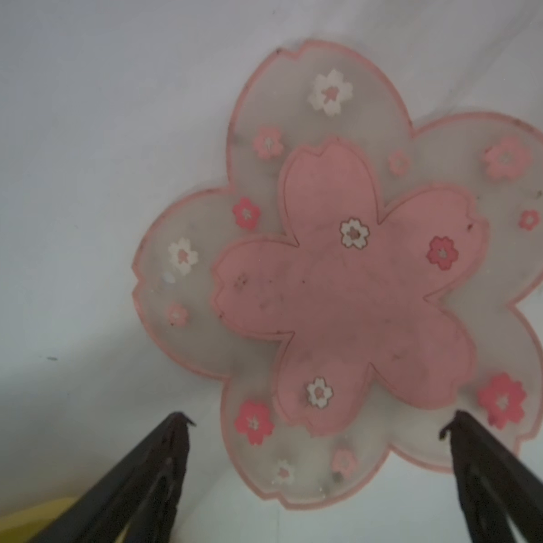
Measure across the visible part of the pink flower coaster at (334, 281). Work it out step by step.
True span ≈ 14.4 cm
Edge pixels: (271, 498), (428, 124)
Apparent span = sqrt((428 - 271)^2 + (498 - 124)^2) = 406 px
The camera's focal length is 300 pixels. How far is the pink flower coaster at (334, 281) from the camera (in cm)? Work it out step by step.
Distance = focal length * true span / apparent span = 300 * 14.4 / 406 = 10.6 cm
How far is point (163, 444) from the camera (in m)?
0.081
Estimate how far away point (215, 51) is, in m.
0.107
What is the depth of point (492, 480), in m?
0.073
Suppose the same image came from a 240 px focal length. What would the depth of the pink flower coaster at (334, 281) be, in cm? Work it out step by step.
Distance = focal length * true span / apparent span = 240 * 14.4 / 406 = 8.5 cm
